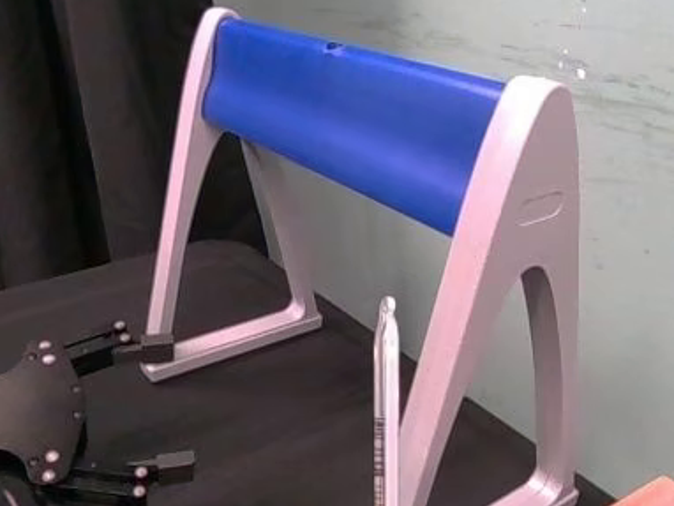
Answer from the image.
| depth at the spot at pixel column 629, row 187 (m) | 0.688 |
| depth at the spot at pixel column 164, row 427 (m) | 0.510 |
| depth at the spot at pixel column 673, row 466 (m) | 0.718 |
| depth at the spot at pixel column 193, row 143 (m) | 0.509 |
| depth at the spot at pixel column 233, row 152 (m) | 1.157 |
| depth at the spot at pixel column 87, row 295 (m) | 0.694 |
